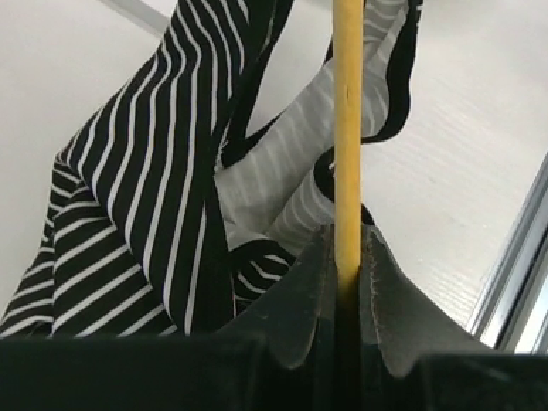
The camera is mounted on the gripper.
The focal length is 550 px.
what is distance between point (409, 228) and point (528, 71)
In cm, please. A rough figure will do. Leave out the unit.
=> 16
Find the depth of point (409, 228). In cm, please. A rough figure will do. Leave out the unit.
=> 33
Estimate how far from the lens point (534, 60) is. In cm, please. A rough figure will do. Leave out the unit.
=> 37
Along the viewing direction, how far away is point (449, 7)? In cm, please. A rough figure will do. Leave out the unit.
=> 38
